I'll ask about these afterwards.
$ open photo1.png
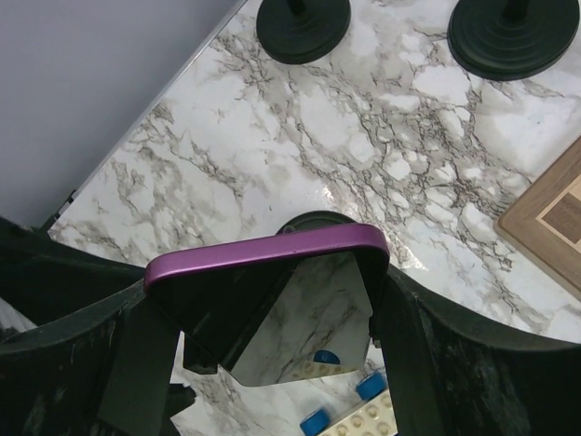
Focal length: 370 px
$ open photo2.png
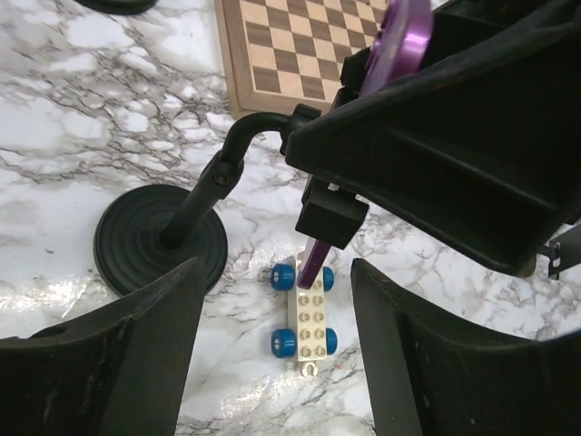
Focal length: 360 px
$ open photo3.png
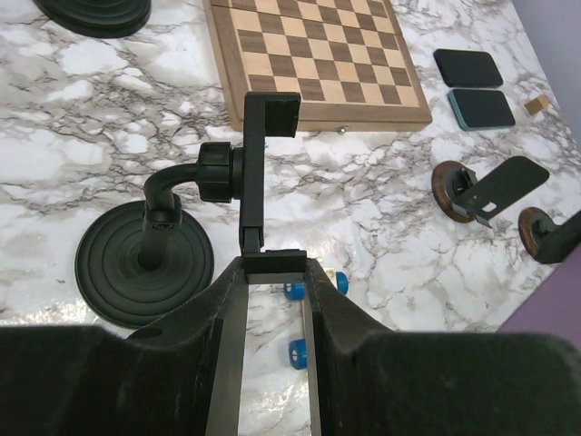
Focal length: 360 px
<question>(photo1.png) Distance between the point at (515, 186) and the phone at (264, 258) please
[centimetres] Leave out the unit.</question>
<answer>31.3</answer>
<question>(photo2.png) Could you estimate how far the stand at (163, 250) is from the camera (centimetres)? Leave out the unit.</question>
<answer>30.8</answer>
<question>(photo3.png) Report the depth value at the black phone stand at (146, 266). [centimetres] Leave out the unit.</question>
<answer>29.0</answer>
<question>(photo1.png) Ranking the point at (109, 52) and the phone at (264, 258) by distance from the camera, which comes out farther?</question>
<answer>point at (109, 52)</answer>
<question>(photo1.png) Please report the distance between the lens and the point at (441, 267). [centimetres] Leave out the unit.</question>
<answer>33.7</answer>
